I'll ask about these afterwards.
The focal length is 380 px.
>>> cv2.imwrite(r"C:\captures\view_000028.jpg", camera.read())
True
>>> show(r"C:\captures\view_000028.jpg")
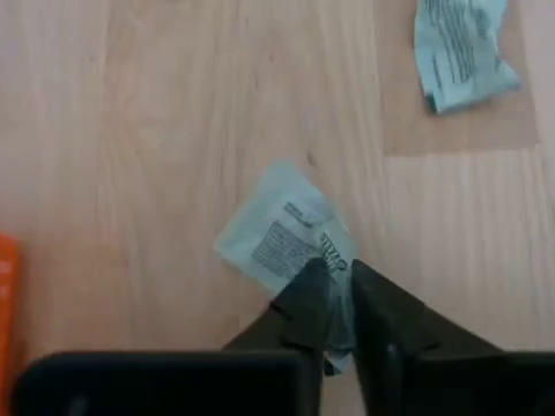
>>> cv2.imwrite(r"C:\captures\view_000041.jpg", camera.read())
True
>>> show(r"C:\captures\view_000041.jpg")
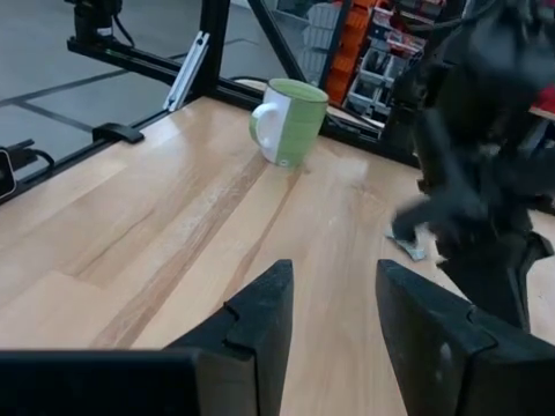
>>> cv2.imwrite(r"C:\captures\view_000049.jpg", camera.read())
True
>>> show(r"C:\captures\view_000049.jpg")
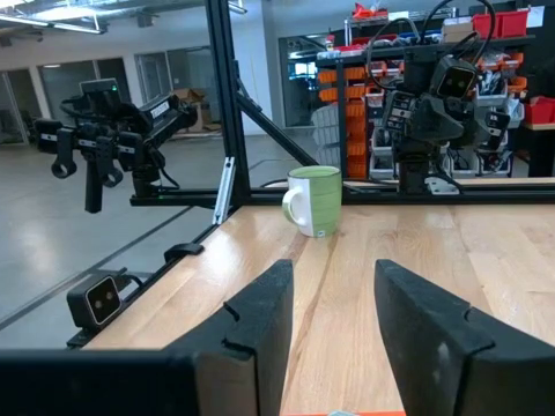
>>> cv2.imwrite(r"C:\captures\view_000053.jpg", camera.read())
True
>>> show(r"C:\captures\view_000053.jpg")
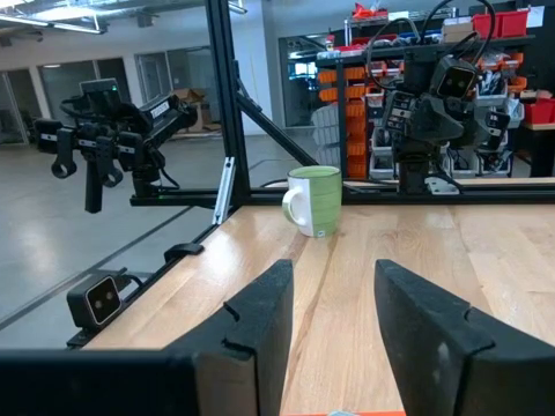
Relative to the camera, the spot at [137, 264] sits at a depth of 2590 millimetres.
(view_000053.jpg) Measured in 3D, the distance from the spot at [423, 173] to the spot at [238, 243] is 378 millimetres.
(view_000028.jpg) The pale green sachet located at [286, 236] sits 114 millimetres from the camera.
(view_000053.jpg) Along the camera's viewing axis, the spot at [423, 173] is 709 millimetres out.
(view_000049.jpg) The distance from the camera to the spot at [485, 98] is 1964 millimetres.
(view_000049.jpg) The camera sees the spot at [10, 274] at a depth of 2595 millimetres.
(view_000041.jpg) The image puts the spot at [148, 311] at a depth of 292 millimetres.
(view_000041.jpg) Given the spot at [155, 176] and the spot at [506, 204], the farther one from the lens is the spot at [155, 176].
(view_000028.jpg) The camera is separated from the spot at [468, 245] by 108 millimetres.
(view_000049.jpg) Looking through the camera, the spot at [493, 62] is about 1917 millimetres away.
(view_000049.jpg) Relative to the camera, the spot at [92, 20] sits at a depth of 5257 millimetres.
